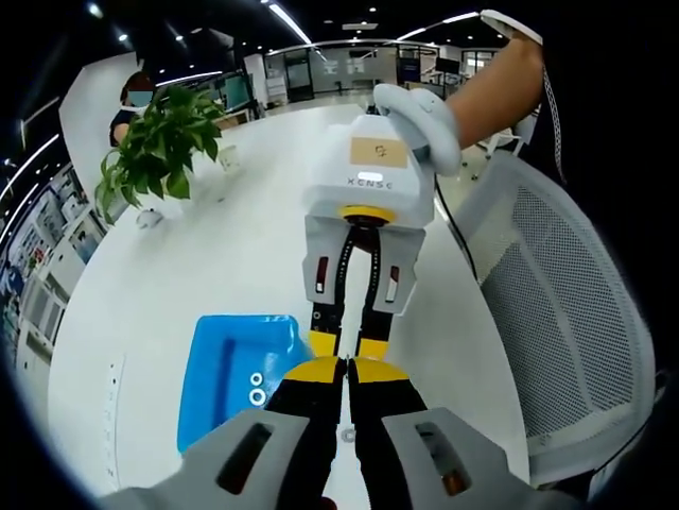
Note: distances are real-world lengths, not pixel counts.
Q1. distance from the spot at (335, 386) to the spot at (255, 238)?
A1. Approximately 35cm

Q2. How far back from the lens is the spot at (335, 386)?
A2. Approximately 8cm

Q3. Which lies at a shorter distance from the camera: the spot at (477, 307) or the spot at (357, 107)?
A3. The spot at (477, 307)

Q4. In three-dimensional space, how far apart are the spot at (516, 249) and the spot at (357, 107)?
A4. Approximately 129cm

